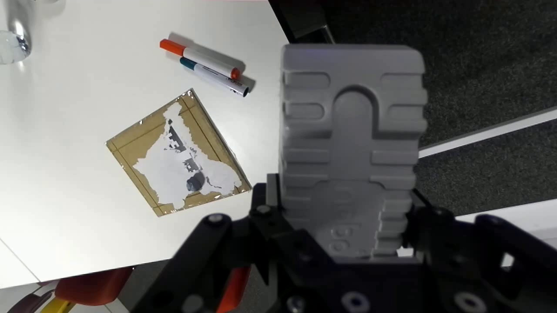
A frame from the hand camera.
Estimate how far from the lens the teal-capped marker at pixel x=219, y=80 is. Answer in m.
0.462

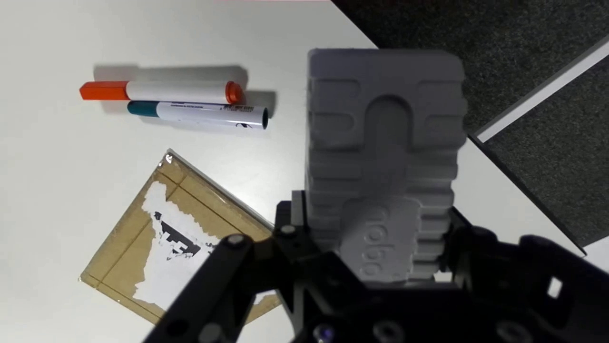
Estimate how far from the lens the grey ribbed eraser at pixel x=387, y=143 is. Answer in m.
0.128

